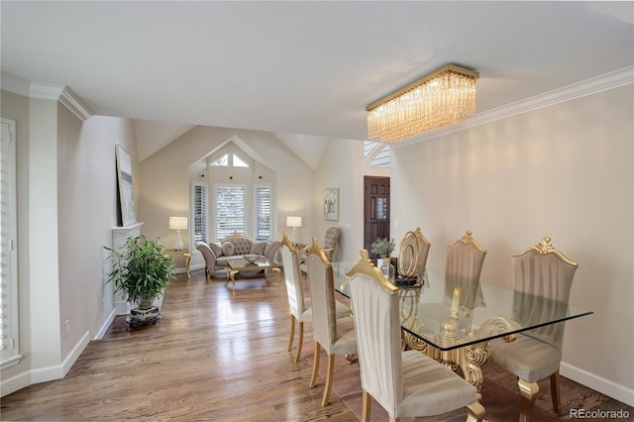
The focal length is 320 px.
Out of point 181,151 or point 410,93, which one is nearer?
point 410,93

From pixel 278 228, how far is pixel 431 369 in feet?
21.3

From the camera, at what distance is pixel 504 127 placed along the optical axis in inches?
126

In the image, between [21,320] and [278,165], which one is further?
[278,165]

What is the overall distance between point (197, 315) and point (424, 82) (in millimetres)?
3889

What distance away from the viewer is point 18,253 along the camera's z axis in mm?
2498

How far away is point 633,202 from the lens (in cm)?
231

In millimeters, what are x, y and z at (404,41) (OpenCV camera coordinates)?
(507, -982, 1853)

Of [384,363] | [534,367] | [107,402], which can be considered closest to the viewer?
[384,363]

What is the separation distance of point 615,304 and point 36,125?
469 centimetres

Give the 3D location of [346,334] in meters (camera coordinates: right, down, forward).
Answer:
(0.22, 0.93, 2.42)

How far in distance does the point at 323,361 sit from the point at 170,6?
2.93 meters

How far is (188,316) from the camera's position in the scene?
14.0ft

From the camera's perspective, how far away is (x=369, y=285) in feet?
5.54

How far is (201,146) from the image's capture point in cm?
723

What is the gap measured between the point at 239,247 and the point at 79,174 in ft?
14.6

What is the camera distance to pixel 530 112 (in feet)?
9.69

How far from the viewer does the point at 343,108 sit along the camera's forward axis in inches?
125

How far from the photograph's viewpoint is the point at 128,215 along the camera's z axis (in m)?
4.87

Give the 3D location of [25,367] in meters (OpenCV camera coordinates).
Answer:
(-2.30, 1.23, 2.53)

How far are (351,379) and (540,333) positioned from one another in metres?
1.46

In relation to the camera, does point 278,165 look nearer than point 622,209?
No

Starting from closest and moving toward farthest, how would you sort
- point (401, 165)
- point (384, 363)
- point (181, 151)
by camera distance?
point (384, 363) < point (401, 165) < point (181, 151)
